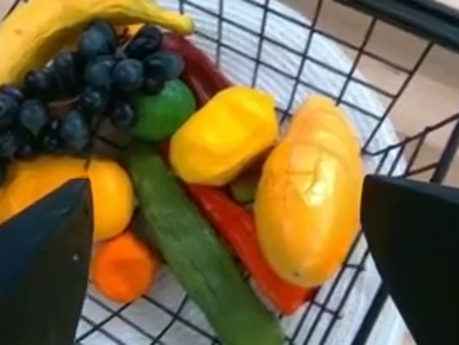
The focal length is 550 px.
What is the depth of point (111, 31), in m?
0.331
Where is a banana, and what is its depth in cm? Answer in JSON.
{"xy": [86, 0], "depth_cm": 33.8}
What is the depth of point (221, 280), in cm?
32.0
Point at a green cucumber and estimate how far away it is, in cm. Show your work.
Location: (197, 256)
Edge pixels: (178, 279), (225, 245)
Apparent size = sqrt((225 - 178)**2 + (279 - 245)**2) = 58 px
Physical size ~ 3.4 cm
Depth = focal length * physical size / apparent size = 550 * 3.4 / 58 = 32.2 cm
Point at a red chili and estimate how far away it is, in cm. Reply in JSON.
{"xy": [231, 219], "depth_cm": 33.3}
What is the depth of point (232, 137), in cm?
30.4
